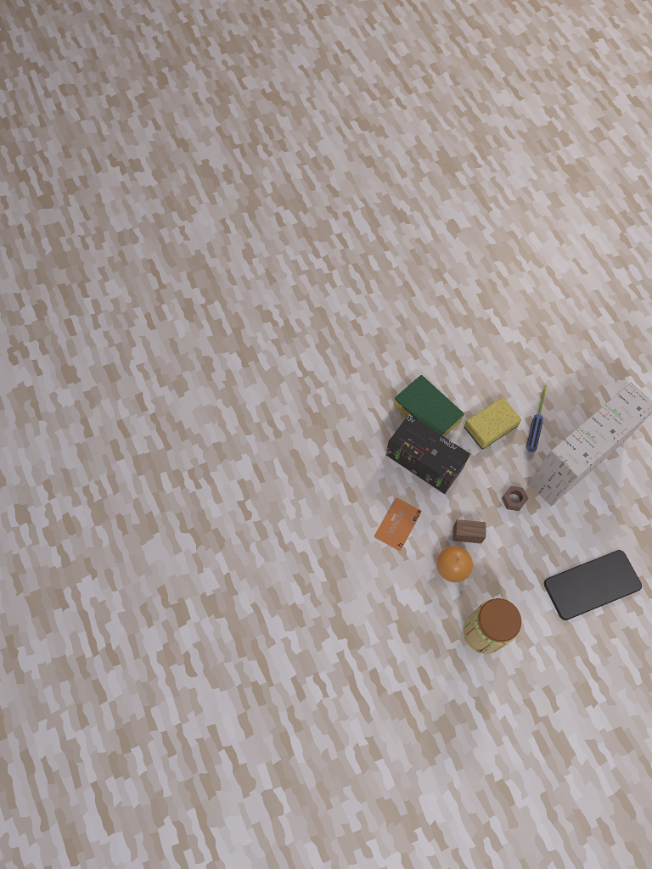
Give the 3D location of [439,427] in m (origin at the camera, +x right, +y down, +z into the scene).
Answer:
(0.209, -0.013, 1.418)

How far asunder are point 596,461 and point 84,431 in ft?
3.020

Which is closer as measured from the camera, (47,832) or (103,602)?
(47,832)

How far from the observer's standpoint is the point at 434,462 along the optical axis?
4.441ft

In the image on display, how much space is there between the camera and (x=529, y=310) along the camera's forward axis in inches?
61.42

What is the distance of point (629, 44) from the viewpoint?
1859mm

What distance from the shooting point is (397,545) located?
1.365 meters

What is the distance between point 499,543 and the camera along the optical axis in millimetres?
1368

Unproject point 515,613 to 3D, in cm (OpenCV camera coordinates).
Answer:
(29.4, 27.8, 119.0)

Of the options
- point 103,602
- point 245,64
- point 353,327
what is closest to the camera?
point 103,602

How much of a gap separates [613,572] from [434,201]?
0.856 metres

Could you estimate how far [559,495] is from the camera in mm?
1343

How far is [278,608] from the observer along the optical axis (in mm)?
1320

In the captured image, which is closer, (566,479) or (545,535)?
(566,479)

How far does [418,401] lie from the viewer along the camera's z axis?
1.438m

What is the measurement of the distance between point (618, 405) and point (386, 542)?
46.1 cm

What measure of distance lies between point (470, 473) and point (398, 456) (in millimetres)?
141

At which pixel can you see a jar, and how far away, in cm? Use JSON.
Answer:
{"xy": [492, 625], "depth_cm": 118.3}

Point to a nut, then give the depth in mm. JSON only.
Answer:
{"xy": [519, 493], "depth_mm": 1392}
